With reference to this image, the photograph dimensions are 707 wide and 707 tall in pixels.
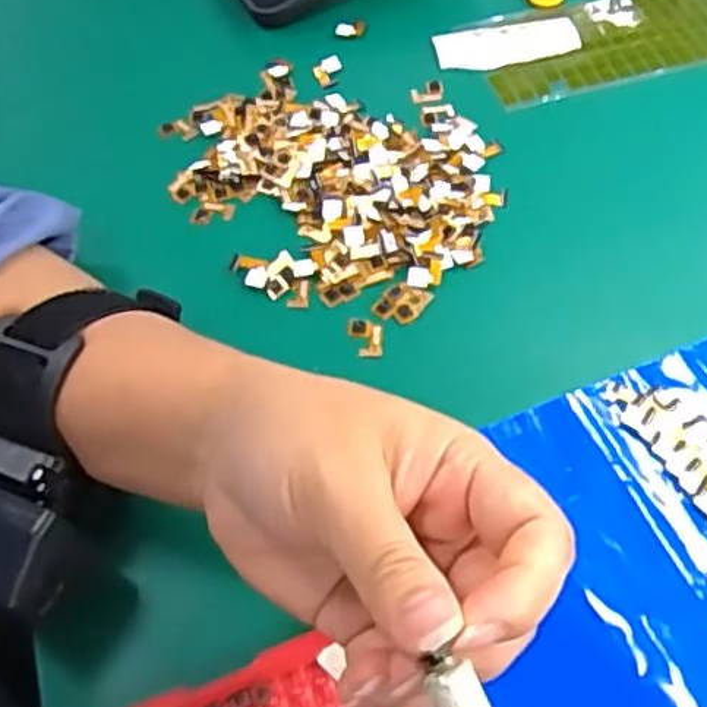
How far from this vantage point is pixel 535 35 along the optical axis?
0.46m

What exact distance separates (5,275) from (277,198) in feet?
0.46

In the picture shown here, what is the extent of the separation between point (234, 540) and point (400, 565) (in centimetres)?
7.0

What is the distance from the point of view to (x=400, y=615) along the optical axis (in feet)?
0.66

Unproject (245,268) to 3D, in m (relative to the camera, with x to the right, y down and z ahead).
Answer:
(-0.047, -0.039, 0.378)

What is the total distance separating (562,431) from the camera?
0.34m

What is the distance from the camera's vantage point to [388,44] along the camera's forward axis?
465 mm

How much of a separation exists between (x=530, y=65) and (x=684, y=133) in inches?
3.54

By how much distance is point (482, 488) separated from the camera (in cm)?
23.1

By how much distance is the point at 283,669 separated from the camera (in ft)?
0.98

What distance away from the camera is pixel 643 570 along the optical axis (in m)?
0.32

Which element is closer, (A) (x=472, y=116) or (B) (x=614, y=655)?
(B) (x=614, y=655)

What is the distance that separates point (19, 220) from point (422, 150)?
0.19m

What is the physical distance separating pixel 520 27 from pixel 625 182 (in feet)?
0.38

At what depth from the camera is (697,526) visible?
32.4 centimetres

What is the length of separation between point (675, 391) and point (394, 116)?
0.20 m

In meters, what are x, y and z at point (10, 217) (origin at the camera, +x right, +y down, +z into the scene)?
(-0.127, -0.052, 0.320)

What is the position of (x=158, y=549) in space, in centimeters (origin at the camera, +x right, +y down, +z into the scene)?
(-6.9, 6.7, 32.4)

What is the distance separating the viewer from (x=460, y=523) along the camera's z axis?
0.785 feet
